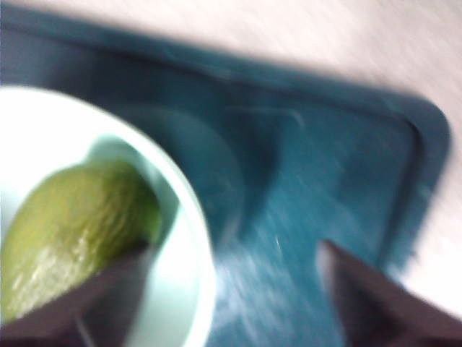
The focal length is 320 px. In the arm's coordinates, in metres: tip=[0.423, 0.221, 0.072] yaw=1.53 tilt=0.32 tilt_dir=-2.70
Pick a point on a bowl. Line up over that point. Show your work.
Bowl: pixel (52, 129)
Going straight down, the gripper lands at: (248, 228)
Offset right in the image ≈ -0.078 m
Offset up in the image ≈ 0.045 m
Image right, in the arm's axes = (cos(yaw), sin(yaw)) = (cos(1.53), sin(1.53)) = (0.041, 0.999)
Image up, in the arm's axes = (-sin(yaw), cos(yaw)) = (-0.999, 0.041)
Move = offset right × image right + offset up × image up = -0.078 × (0.041, 0.999) + 0.045 × (-0.999, 0.041) = (-0.048, -0.076) m
Target = tip + move = (0.423, 0.221) + (-0.048, -0.076) = (0.375, 0.145) m
Distance to move = √((-0.048)² + (-0.076)²) = 0.090 m
Lined up before the move (within 0.02 m)? 0.090 ≥ 0.02, so no
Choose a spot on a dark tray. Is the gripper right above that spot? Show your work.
Dark tray: pixel (294, 158)
Going straight down, the gripper lands at: (248, 228)
Offset right in the image ≈ 0.021 m
Offset up in the image ≈ 0.034 m
Image right, in the arm's axes = (cos(yaw), sin(yaw)) = (cos(1.53), sin(1.53)) = (0.041, 0.999)
Image up, in the arm's axes = (-sin(yaw), cos(yaw)) = (-0.999, 0.041)
Move = offset right × image right + offset up × image up = 0.021 × (0.041, 0.999) + 0.034 × (-0.999, 0.041) = (-0.033, 0.022) m
Target = tip + move = (0.423, 0.221) + (-0.033, 0.022) = (0.390, 0.243) m
Distance to move = √((-0.033)² + 0.022²) = 0.040 m
Lined up (within 0.02 m)? 0.040 ≥ 0.02, so no
